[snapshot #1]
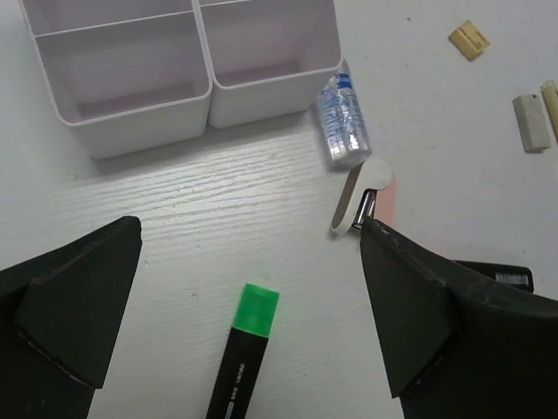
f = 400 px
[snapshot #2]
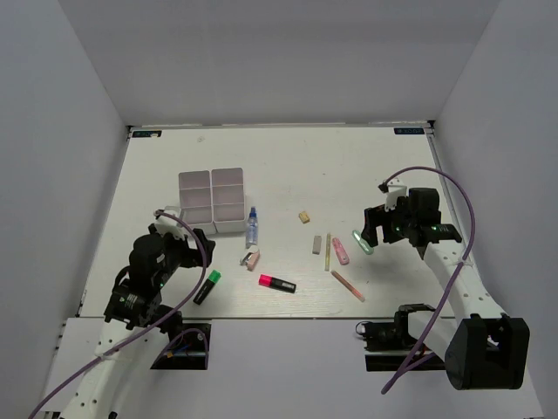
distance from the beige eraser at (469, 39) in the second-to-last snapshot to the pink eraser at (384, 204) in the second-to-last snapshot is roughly 0.203m
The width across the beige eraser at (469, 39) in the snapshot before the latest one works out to 0.035m.
